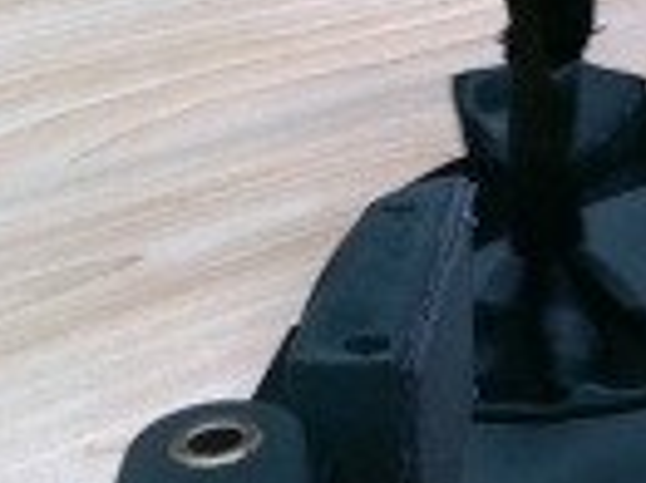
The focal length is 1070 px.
Looking through the camera, the black strap @ (544, 110) is about 19.8 cm away.
Looking through the camera, the spot at (337, 377) is about 7.4 cm away.
Looking through the camera, the spot at (91, 352) is about 30.6 cm away.
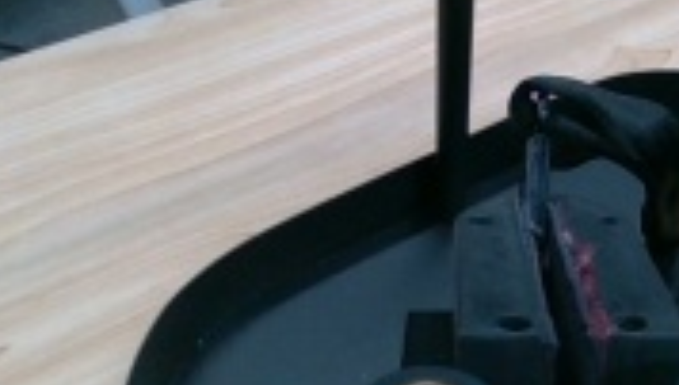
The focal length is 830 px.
Looking through the camera, the spot at (32, 280) is about 33.8 cm away.
Looking through the camera, the spot at (207, 249) is about 34.1 cm away.
Looking through the camera, the spot at (146, 257) is about 34.1 cm away.
